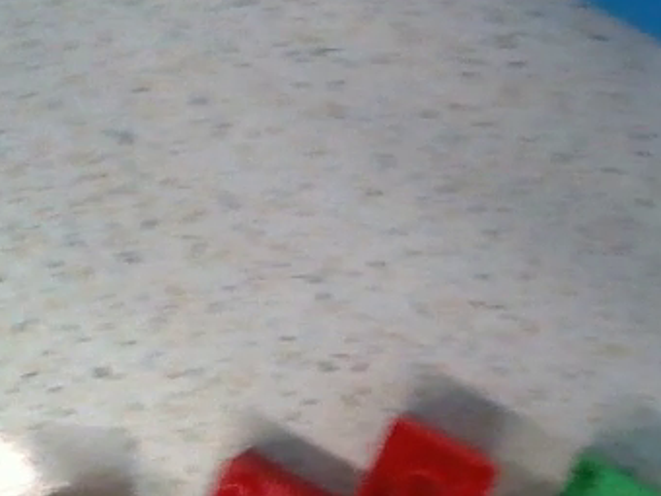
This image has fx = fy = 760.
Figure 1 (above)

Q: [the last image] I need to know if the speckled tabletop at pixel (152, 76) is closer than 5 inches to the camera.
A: no
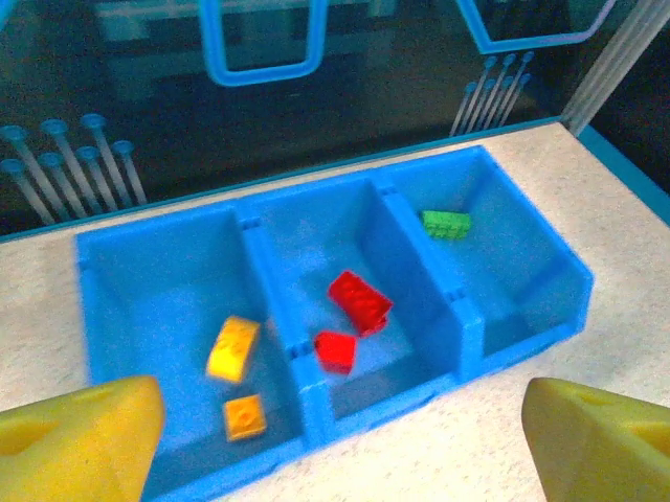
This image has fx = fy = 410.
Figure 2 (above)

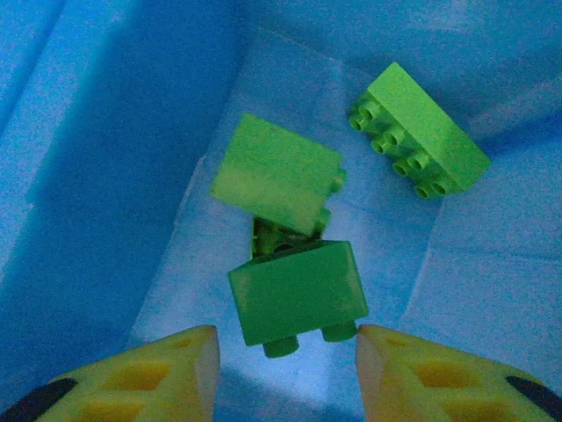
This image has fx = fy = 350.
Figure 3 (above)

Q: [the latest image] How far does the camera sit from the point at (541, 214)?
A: 4.8 inches
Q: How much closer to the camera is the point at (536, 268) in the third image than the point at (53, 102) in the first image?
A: 5.4 inches
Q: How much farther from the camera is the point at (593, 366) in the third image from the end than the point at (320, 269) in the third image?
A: 5.1 inches
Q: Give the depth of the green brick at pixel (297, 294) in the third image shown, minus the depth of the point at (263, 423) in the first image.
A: -5.7 inches
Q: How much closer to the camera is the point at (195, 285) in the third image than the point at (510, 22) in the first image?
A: 2.5 inches
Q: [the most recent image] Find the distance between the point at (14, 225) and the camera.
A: 2.4 inches
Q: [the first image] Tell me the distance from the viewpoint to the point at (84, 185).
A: 9.8 inches
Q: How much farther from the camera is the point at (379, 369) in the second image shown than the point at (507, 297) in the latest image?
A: 12.4 inches
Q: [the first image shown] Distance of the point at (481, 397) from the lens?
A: 8.8 inches
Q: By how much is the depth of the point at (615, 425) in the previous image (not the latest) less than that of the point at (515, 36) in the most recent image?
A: 2.3 inches
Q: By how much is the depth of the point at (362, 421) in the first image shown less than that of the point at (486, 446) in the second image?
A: 7.1 inches
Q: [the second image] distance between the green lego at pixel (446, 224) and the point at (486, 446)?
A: 10.3 inches
